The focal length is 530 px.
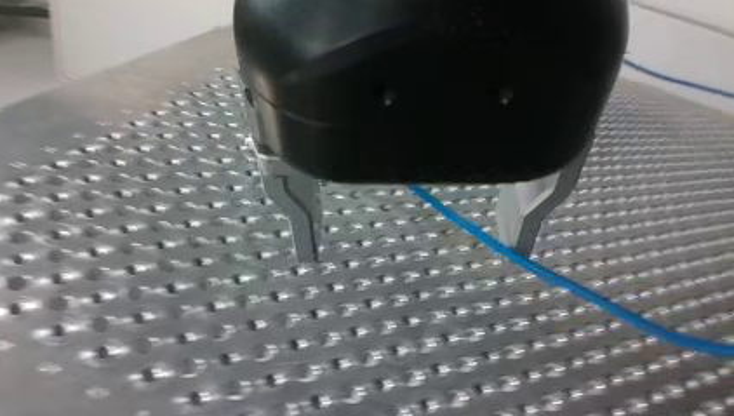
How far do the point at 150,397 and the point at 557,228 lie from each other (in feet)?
0.869

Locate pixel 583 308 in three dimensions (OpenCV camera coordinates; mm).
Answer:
(119, 55, 288)

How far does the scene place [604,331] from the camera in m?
0.277

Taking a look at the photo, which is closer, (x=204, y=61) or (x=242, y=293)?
(x=242, y=293)

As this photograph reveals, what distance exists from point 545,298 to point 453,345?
0.251ft

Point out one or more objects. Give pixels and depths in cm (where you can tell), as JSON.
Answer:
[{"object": "perforated table", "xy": [155, 260], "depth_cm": 24.1}, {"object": "blue cable", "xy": [573, 289]}]

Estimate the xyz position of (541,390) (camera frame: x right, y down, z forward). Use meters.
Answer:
(0.078, 0.082, 0.234)

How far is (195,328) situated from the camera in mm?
216

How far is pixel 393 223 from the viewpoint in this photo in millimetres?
311

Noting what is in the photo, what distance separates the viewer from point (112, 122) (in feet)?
1.061

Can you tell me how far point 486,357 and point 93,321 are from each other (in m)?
0.167

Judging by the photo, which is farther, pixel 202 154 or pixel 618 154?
pixel 618 154

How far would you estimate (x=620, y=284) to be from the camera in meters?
0.315

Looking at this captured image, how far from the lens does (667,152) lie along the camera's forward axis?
1.680 feet

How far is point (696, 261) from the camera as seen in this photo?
35.8 centimetres

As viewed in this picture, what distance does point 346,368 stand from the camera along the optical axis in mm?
218

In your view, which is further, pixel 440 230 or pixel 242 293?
pixel 440 230

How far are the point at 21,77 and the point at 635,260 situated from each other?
71.03 inches
